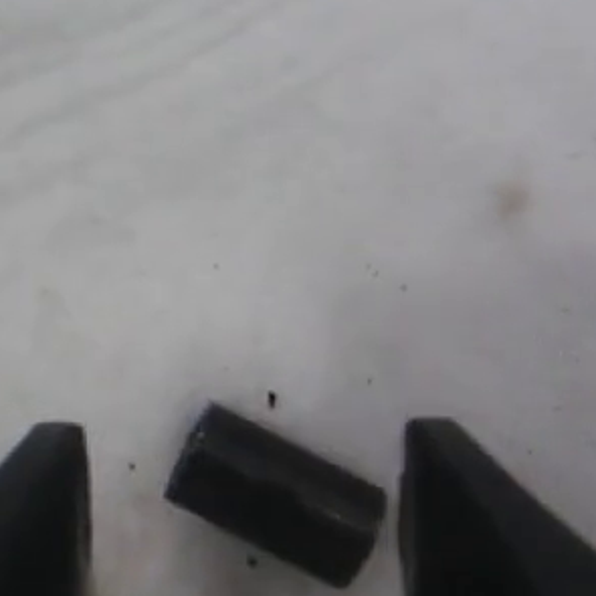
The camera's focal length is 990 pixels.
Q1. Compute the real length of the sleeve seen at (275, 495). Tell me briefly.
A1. I'd put the sleeve seen at (275, 495) at 36 mm.

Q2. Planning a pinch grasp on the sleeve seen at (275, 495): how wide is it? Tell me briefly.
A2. Close to 18 mm.

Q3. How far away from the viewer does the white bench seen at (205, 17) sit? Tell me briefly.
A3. It's 176 mm away.

